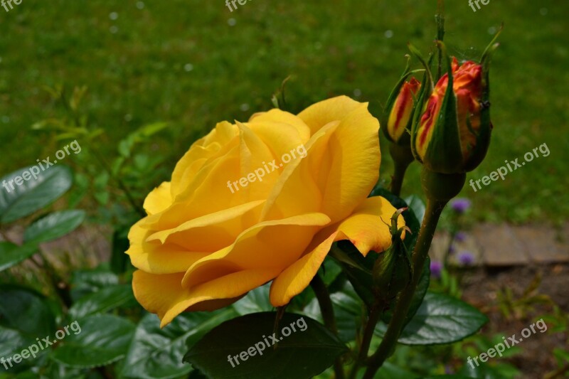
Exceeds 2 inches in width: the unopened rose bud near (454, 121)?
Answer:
no
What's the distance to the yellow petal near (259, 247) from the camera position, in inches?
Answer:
11.4
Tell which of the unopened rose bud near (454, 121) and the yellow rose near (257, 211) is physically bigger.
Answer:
yellow rose
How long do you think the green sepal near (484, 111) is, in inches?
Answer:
1.8
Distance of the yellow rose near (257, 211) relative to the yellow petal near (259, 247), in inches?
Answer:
0.5
